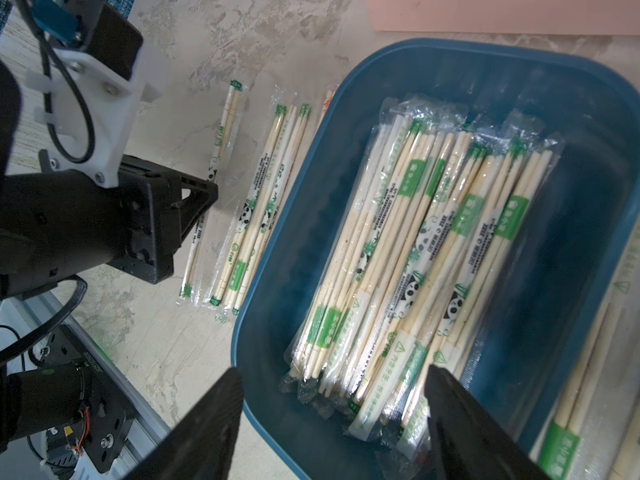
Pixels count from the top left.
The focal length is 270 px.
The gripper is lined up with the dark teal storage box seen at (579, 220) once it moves 0.139 metres right and 0.025 metres up.
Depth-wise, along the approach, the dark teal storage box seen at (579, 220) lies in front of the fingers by 0.082 metres.
